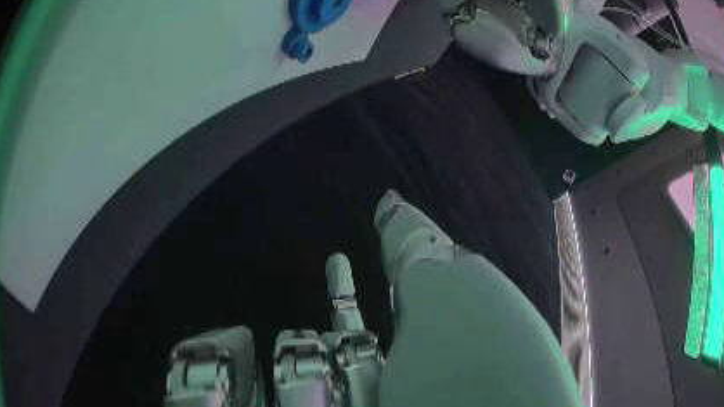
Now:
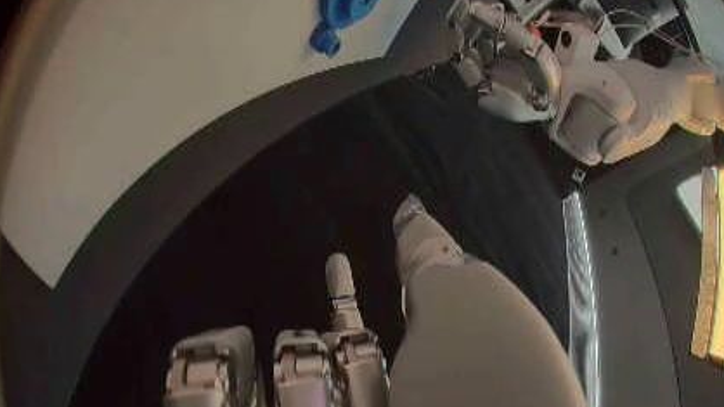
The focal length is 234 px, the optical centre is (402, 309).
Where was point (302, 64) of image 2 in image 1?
[277, 69]
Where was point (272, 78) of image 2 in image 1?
[246, 85]
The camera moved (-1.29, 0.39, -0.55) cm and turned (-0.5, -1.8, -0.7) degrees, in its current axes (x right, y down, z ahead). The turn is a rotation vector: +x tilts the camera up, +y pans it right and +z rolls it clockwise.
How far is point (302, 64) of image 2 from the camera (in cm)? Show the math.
Same point in image 1: (277, 69)
Lens distortion: too large to triangulate
Estimated depth ~ 14.5 cm
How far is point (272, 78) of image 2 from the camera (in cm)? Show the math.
Same point in image 1: (246, 85)
Lens distortion: too large to triangulate
Estimated depth ~ 13.0 cm
